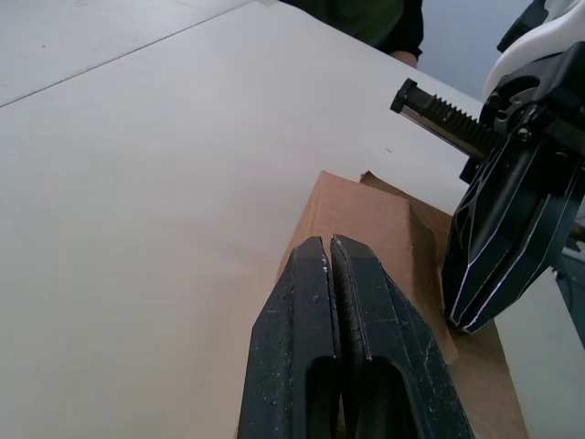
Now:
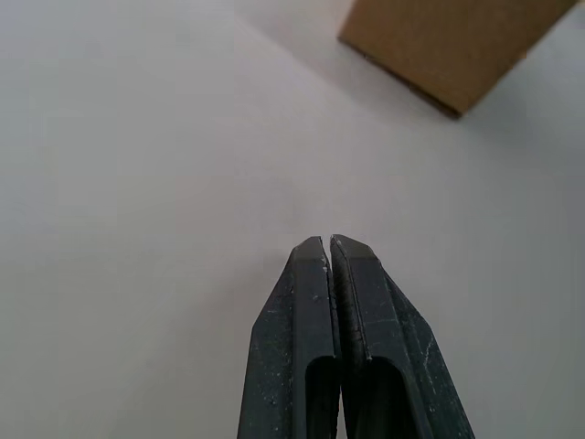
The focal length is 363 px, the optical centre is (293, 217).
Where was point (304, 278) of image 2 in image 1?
on the gripper
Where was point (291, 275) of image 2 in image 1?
on the gripper
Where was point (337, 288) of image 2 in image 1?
on the gripper
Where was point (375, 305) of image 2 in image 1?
on the gripper
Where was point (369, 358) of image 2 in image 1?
on the gripper
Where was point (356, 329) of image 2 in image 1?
on the gripper
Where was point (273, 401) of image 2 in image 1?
on the gripper
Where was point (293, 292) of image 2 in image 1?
on the gripper
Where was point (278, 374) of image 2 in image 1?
on the gripper
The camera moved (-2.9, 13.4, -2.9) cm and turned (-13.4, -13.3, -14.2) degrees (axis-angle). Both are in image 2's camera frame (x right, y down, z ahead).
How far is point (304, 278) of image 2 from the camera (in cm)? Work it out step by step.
In image 1: it moves with the camera, so can't triangulate
Depth ≈ 7.3 cm
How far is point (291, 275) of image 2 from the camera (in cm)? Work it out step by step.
In image 1: it moves with the camera, so can't triangulate
Depth ≈ 7.7 cm
